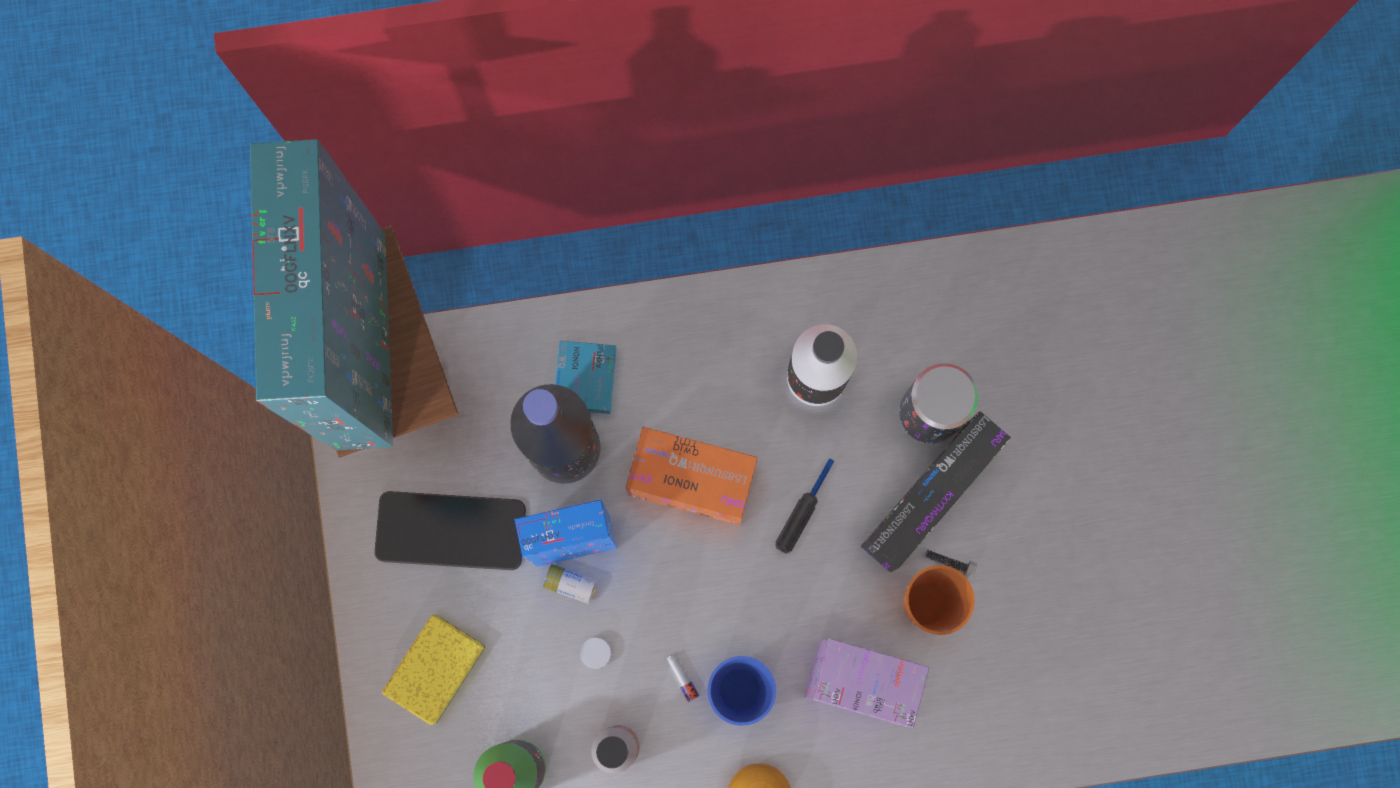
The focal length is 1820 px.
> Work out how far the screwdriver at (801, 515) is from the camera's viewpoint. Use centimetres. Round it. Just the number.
188
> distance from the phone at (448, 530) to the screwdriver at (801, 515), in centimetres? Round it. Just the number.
37
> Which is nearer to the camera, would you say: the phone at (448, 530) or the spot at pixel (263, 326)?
spot at pixel (263, 326)
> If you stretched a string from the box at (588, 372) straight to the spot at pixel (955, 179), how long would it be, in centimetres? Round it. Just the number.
98
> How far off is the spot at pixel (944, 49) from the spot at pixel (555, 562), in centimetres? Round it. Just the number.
75
